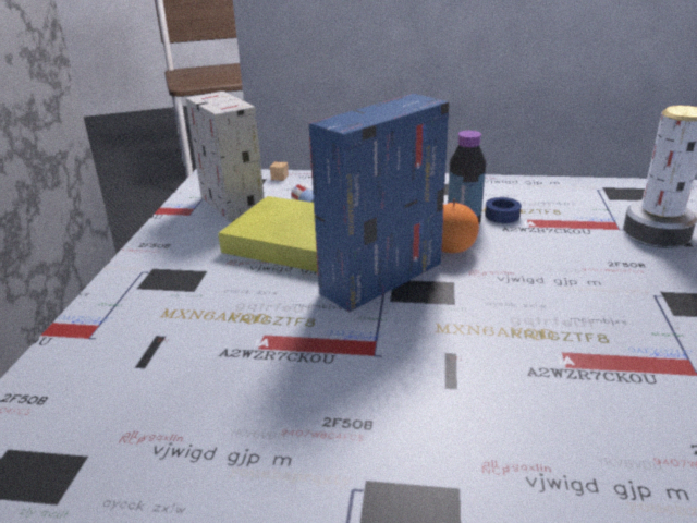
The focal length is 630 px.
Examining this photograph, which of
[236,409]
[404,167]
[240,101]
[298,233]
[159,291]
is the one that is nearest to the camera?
[236,409]

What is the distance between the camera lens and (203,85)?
8.513 ft

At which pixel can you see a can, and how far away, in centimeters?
[658, 228], 79.8 centimeters

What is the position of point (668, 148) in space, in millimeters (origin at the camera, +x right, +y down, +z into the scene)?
(392, -138, 767)

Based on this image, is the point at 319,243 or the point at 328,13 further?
the point at 328,13

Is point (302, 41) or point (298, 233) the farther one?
point (302, 41)

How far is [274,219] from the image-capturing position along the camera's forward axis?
2.783 ft

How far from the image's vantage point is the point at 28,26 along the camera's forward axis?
948 mm

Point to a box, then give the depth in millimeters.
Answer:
(225, 153), 870 millimeters

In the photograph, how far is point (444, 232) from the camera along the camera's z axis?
0.780m

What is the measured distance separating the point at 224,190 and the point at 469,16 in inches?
26.73

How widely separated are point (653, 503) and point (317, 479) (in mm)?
256

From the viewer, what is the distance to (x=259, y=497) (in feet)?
1.593

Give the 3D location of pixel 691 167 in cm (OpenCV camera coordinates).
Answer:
(42.2, -11.6, 77.0)

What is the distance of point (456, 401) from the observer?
57.3 cm

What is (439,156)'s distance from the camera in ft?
2.335

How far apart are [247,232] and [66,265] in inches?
17.28

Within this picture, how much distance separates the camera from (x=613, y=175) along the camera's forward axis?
1.378 meters

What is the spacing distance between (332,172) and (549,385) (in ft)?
0.966
